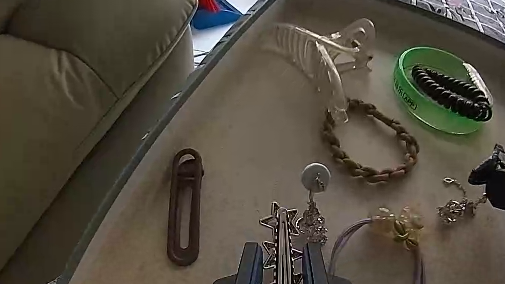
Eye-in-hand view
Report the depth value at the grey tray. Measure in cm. Estimated at 19 cm.
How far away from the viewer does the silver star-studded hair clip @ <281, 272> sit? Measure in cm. I'd say 12 cm.
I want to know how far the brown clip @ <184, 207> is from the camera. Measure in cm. That's 15 cm.
